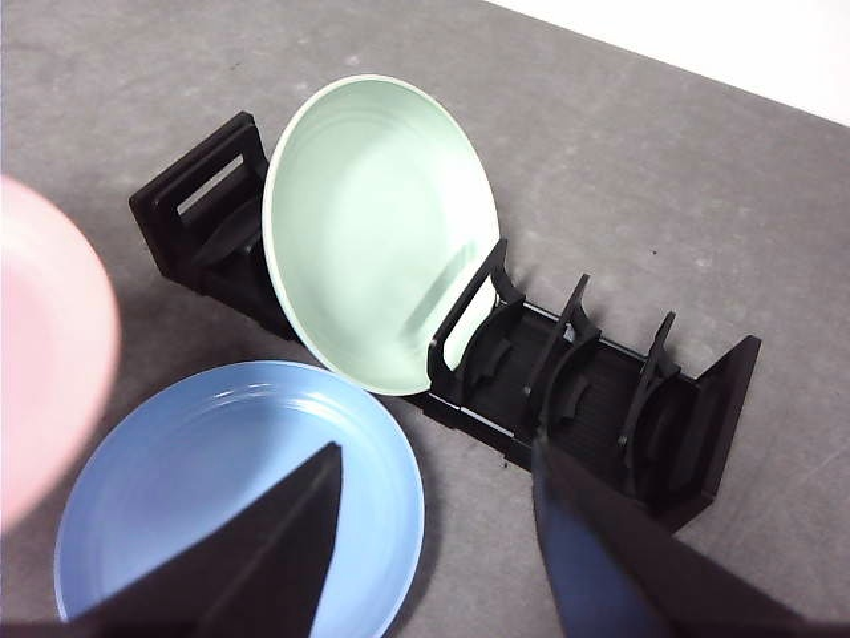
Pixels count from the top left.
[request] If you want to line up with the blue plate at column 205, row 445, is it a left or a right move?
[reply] left
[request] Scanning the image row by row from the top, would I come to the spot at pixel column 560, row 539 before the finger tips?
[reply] No
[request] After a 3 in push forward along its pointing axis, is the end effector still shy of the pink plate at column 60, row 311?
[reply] Yes
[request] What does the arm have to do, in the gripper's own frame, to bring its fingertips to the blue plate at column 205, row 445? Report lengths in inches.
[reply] left by 5.7; down by 5.6; forward by 8.7
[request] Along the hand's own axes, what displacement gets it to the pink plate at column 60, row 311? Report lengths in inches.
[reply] left by 7.2; down by 1.2; forward by 6.6
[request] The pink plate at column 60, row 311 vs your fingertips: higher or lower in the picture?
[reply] Higher
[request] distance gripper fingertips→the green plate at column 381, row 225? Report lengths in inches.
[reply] 11.8
